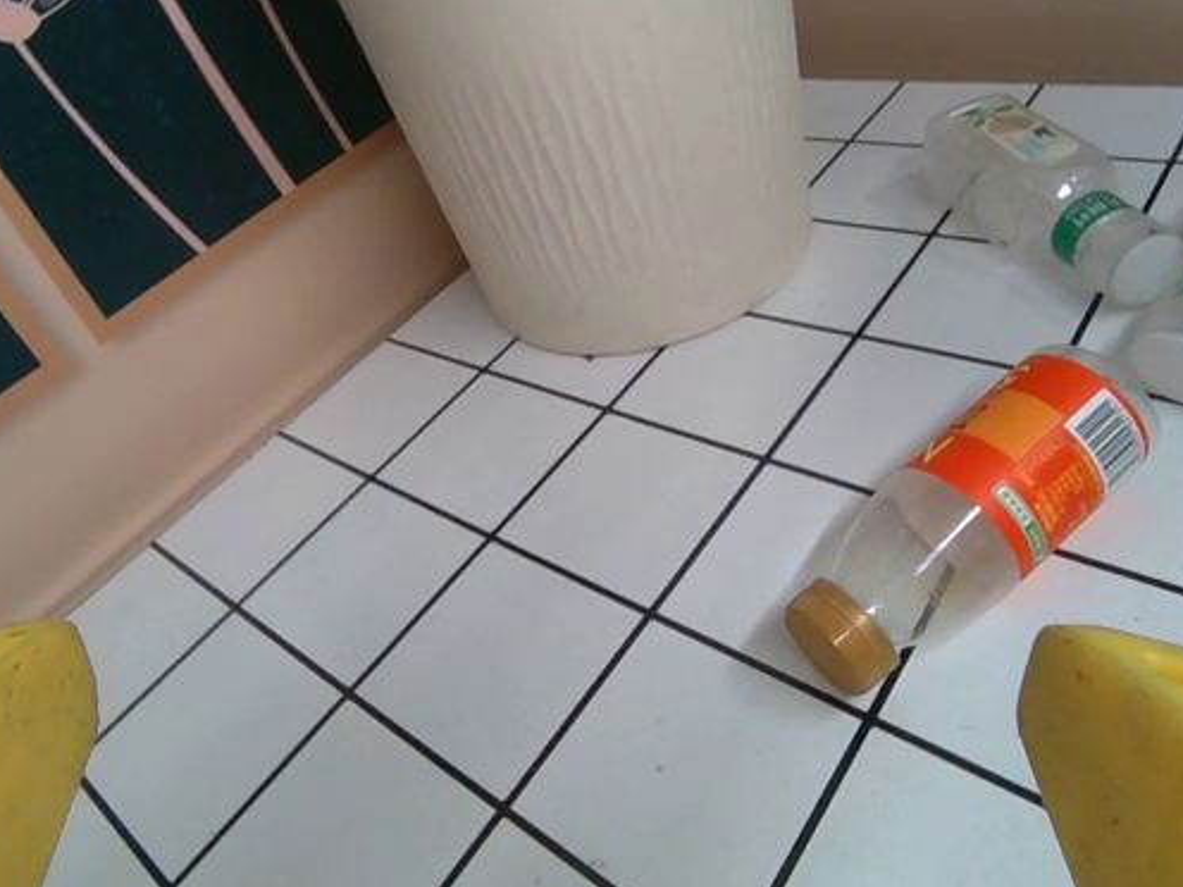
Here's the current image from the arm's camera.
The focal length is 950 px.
Query: Tell me how far into the scene the bin sits, measured from the camera. (Unit: metres) Number only.
Result: 0.458
Query: If you measured the orange-labelled bottle with a tape, what would you get along its longest side? (Unit: metres) Number only.
Result: 0.161
Query: In this picture, how far from the camera is the tiled table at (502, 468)? (Unit: metres) Number only.
Result: 0.514
